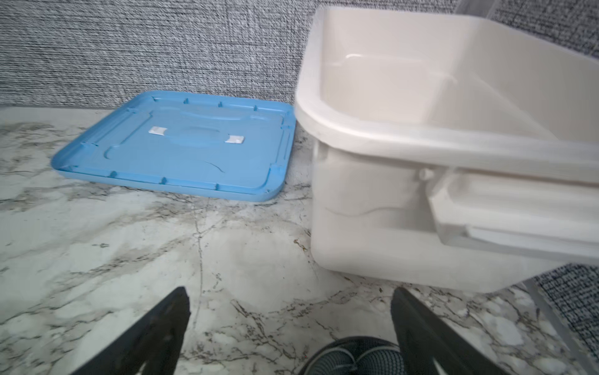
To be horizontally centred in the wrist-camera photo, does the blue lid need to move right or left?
right
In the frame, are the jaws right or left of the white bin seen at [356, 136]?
left
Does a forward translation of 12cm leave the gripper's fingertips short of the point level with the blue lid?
yes
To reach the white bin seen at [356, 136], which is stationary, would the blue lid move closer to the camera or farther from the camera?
closer
